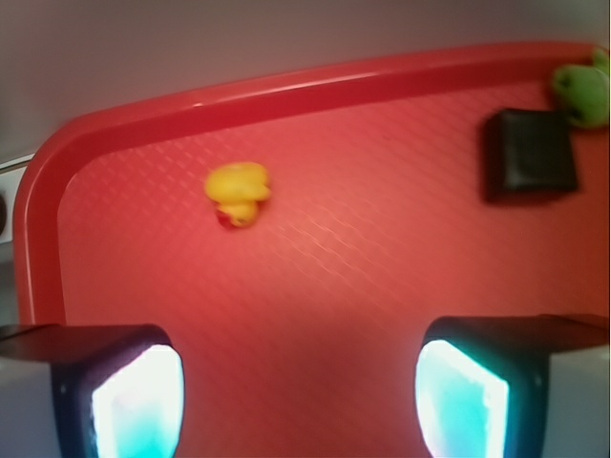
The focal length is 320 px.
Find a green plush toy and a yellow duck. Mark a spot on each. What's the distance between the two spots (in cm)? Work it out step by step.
Green plush toy: at (582, 91), depth ≈ 15.5 cm
Yellow duck: at (238, 192), depth ≈ 15.2 cm
Offset across the image ≈ 19.8 cm
Depth offset = 15.5 − 15.2 = 0.3 cm
Total distance = √(offset across the image² + depth offset²) = √(19.8² + 0.3²) = 19.8 cm
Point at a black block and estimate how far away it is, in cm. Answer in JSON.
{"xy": [530, 153], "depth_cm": 14.9}
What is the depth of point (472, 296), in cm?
16.4
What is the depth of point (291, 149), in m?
0.18
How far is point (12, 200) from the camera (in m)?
0.18
